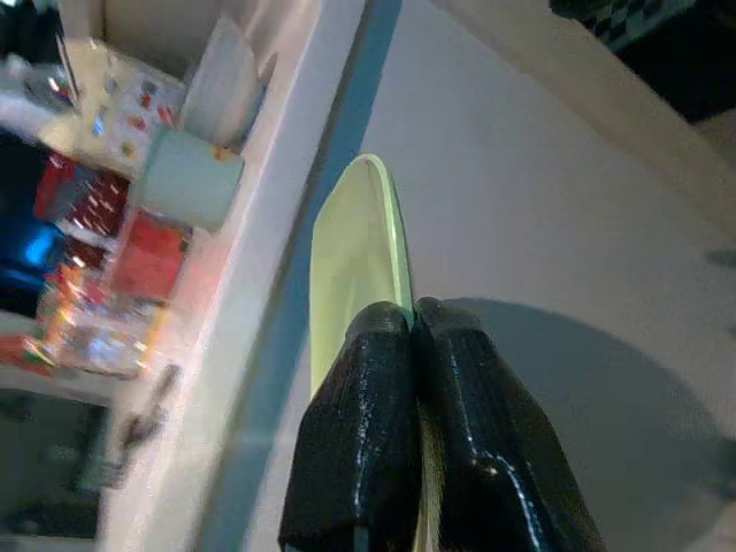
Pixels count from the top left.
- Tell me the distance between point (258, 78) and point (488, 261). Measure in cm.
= 31.2
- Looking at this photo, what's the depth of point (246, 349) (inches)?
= 13.4
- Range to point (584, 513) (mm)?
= 59
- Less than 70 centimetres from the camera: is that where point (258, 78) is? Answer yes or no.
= Yes.
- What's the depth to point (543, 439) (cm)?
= 6.3
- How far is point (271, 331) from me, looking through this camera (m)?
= 0.364
